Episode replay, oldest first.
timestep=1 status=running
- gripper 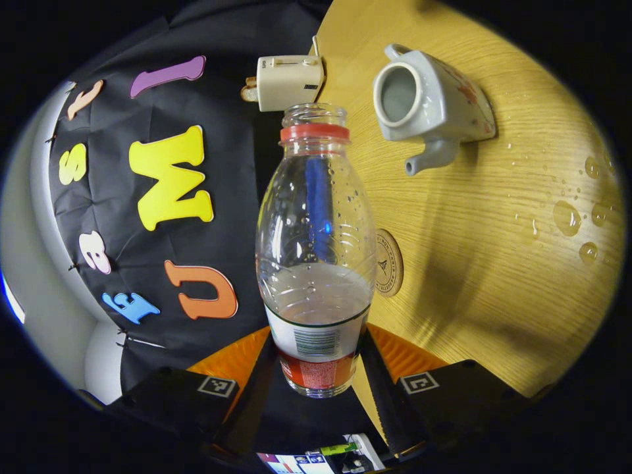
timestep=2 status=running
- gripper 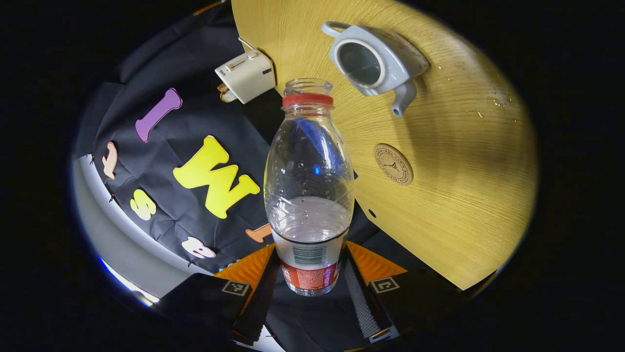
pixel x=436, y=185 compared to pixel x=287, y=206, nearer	Pixel x=287, y=206.
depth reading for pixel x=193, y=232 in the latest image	63.5 cm.
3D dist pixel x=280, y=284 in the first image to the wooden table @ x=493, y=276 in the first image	14.1 cm.
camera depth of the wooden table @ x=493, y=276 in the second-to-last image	10.6 cm.
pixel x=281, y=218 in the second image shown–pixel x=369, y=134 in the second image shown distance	25.8 cm.
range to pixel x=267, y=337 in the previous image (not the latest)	12.1 cm.
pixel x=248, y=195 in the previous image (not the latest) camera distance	58.2 cm.
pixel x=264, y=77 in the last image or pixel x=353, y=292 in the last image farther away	Pixel x=264, y=77 in the last image.
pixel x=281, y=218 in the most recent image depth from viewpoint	9.2 cm.
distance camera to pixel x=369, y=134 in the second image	27.4 cm.
